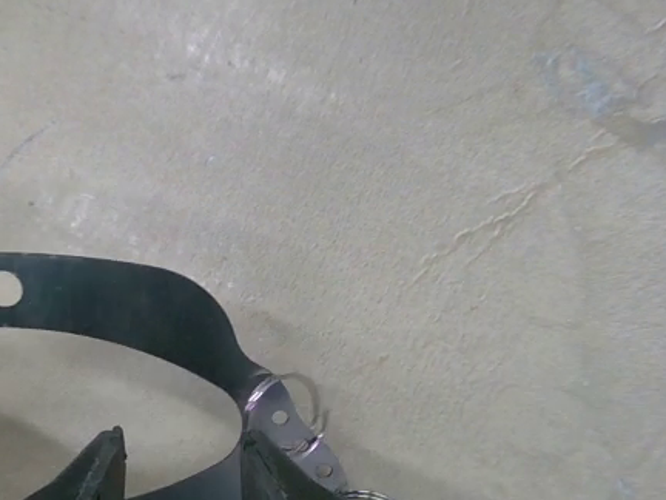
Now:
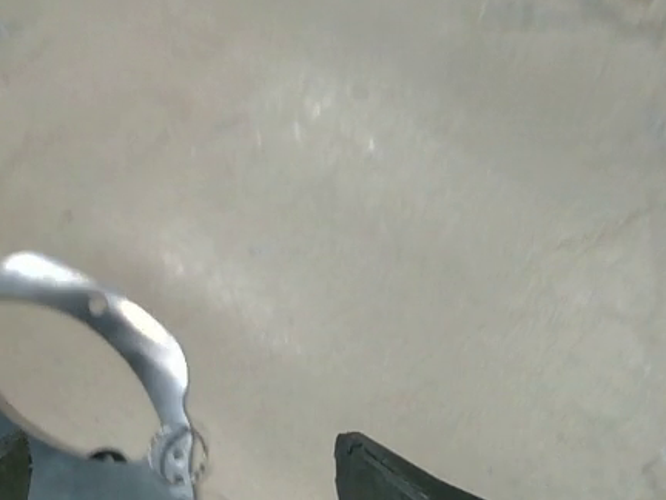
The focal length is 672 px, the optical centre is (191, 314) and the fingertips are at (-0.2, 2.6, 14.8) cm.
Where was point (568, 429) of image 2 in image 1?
[506, 477]
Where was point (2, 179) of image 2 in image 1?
out of view
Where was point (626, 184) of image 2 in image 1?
[524, 148]
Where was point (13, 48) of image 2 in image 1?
out of view
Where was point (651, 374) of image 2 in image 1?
[592, 393]
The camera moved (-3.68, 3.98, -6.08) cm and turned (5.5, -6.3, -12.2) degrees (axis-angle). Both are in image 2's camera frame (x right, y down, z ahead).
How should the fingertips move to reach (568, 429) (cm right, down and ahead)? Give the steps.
Match in image 1: (506, 477)
Lens distortion: small
Without the rotation = (506, 477) rotated by (-5.5, 6.3, 12.2) degrees = (560, 637)
Disparity in y = 637 - 429 = 208 px
Pixels from centre = 637 - 314 = 323 px
Depth = (focal length · move down - pixels from centre · move ahead) / disparity = (672 · 3.98 - 323 · (-6.08)) / 208 = (2674.56 - (-1963.84)) / 208 = 4638.4 / 208 = 22.3 cm
Right of the camera = (x - centre x) · depth / focal length = (568 - 191) · 22.3 / 672 = 12.5 cm
Down from the camera = (y - centre y) · depth / focal length = (429 - 314) · 22.3 / 672 = 3.8 cm
Offset = (right, down, depth) - fingertips = (12.5, 3.8, 22.3) - (-0.2, 2.6, 14.8) = (12.7, 1.2, 7.5) cm
Would the fingertips close on that exact spot? no
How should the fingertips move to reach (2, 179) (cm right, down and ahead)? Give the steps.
Match in image 1: out of view, so can't triangulate
Depth ≈ 32.3 cm
Right of the camera = (x - centre x) · depth / focal length = (2 - 191) · 32.3 / 672 = -9.1 cm
Down from the camera = (y - centre y) · depth / focal length = (179 - 314) · 32.3 / 672 = -6.5 cm
Offset = (right, down, depth) - fingertips = (-9.1, -6.5, 32.3) - (-0.2, 2.6, 14.8) = (-8.9, -9.1, 17.5) cm
Would the fingertips close on that exact spot? no
